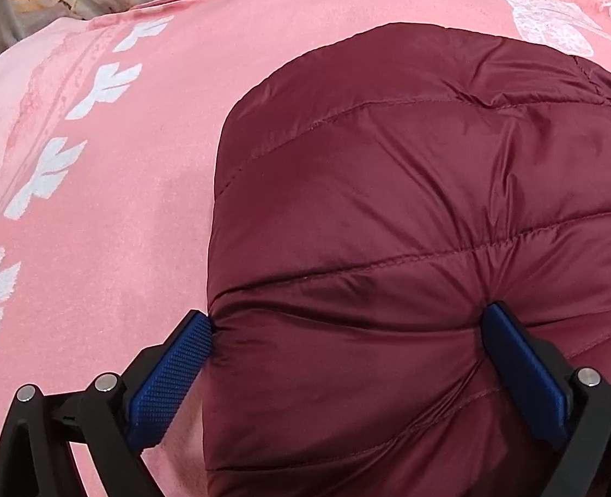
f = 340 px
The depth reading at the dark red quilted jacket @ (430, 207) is 99 mm.
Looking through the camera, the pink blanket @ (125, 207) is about 222 mm away.
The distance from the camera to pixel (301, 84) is 138 mm.
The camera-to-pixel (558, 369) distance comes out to 63 mm.
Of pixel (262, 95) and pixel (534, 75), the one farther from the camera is pixel (262, 95).
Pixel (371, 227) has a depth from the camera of 101 mm.
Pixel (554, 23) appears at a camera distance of 261 mm.
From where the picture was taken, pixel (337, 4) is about 326 mm away.
